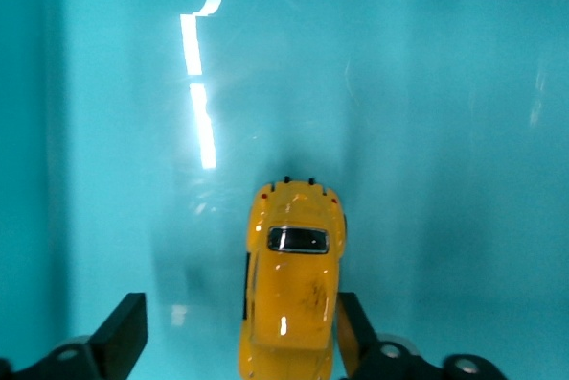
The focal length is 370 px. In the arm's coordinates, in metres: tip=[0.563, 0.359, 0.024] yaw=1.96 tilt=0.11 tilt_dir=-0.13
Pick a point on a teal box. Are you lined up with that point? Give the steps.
Teal box: pixel (148, 75)
Going straight down, the gripper lands at: (242, 304)
Error right in the image ≈ -0.047 m
Error up in the image ≈ 0.101 m
Image right, in the arm's axes = (cos(yaw), sin(yaw)) = (cos(1.96), sin(1.96)) = (-0.379, 0.925)
Image up, in the arm's axes = (-sin(yaw), cos(yaw)) = (-0.925, -0.379)
Move = error right · image right + error up · image up = -0.047 · (-0.379, 0.925) + 0.101 · (-0.925, -0.379) = (-0.076, -0.082) m
Target = tip + move = (0.563, 0.359) + (-0.076, -0.082) = (0.487, 0.277) m
Length of the move = √((-0.076)² + (-0.082)²) = 0.112 m
Lined up (within 0.02 m)? 0.112 ≥ 0.02, so no
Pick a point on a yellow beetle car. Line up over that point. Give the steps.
Yellow beetle car: pixel (297, 219)
Going straight down, the gripper lands at: (242, 304)
Error right in the image ≈ 0.024 m
Error up in the image ≈ 0.041 m
Image right, in the arm's axes = (cos(yaw), sin(yaw)) = (cos(1.96), sin(1.96)) = (-0.379, 0.925)
Image up, in the arm's axes = (-sin(yaw), cos(yaw)) = (-0.925, -0.379)
Move = error right · image right + error up · image up = 0.024 · (-0.379, 0.925) + 0.041 · (-0.925, -0.379) = (-0.047, 0.007) m
Target = tip + move = (0.563, 0.359) + (-0.047, 0.007) = (0.516, 0.366) m
Length of the move = √((-0.047)² + 0.007²) = 0.048 m
Lined up before moving (within 0.02 m)? 0.048 ≥ 0.02, so no
